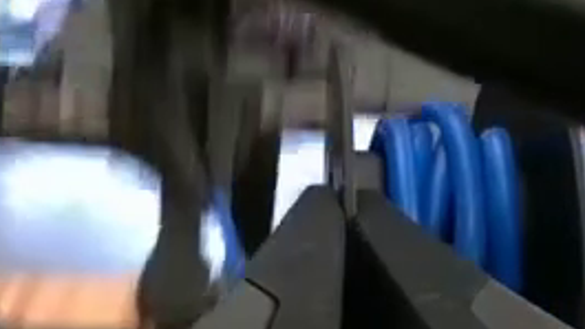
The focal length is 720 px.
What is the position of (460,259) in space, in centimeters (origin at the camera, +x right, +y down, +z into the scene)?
(1.8, 1.0, 7.9)

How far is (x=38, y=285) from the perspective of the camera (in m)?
0.93

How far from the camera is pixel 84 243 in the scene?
2.35m

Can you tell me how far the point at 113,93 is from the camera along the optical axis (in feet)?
1.09

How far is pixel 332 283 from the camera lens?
2.92 inches

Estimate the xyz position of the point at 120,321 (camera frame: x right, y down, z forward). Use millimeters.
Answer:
(-207, 186, 870)

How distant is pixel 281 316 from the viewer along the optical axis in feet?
0.22

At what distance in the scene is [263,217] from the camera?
1074 millimetres

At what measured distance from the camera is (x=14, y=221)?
243.0 cm

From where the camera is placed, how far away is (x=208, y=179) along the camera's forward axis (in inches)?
12.89

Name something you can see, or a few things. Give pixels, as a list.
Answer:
- coil [424,186]
